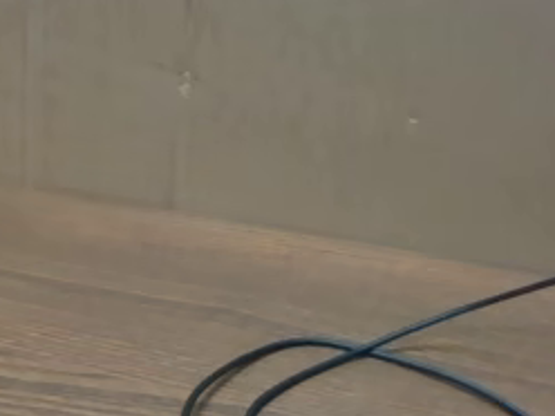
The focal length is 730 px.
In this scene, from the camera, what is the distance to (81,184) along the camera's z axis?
0.659 metres

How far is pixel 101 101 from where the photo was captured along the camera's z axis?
0.632 metres

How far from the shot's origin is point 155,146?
0.638 meters

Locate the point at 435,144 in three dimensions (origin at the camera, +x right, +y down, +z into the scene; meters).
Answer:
(0.125, -0.051, 0.604)

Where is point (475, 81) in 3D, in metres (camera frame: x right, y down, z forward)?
(0.152, -0.098, 0.584)

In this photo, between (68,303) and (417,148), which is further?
(417,148)

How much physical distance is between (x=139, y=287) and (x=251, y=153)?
0.549 ft

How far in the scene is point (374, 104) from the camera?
60.0cm

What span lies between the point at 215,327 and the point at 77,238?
165 mm

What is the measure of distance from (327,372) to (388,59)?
262mm

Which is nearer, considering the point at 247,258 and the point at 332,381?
the point at 332,381

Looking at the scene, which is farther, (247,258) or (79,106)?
(79,106)

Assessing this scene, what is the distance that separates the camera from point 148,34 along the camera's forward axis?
607mm

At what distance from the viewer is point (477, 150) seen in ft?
1.971

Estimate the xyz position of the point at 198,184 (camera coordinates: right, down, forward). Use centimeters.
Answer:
(-7.2, -2.1, 64.4)

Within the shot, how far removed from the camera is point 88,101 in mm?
632

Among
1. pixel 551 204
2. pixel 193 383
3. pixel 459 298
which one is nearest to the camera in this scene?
pixel 193 383

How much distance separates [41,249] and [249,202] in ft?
0.608

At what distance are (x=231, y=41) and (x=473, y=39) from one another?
0.616 feet

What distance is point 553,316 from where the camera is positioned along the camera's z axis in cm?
56.1

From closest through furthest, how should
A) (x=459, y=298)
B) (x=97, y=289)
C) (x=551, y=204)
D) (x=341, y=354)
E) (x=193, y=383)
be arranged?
(x=193, y=383), (x=341, y=354), (x=97, y=289), (x=459, y=298), (x=551, y=204)

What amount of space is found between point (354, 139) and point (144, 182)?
0.190 meters

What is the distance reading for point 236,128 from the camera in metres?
0.622
